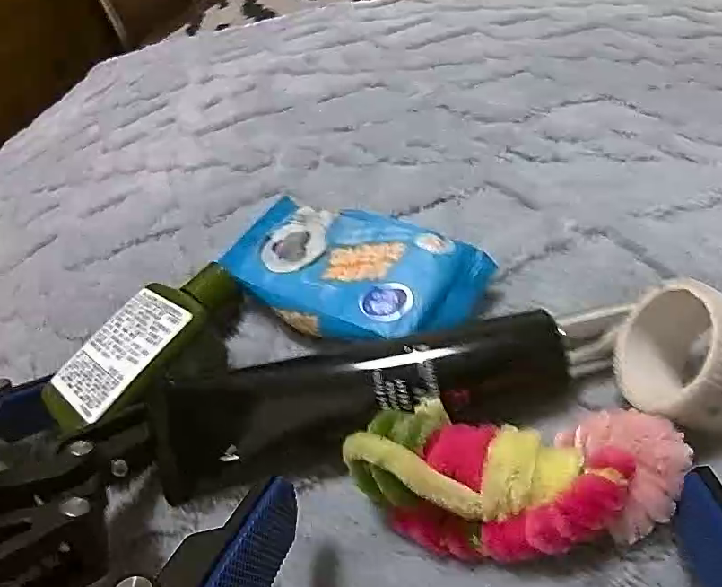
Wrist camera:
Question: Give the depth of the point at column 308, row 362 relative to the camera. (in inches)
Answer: 5.7 in or so.

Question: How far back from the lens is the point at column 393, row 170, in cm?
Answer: Around 25.0 cm.

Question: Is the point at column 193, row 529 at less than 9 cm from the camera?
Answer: No

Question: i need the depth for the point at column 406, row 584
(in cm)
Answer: About 11.4 cm.

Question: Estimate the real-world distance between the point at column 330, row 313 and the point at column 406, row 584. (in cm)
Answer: Straight line: 8.3 cm.

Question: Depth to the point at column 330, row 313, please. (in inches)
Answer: It's roughly 6.6 in from the lens.

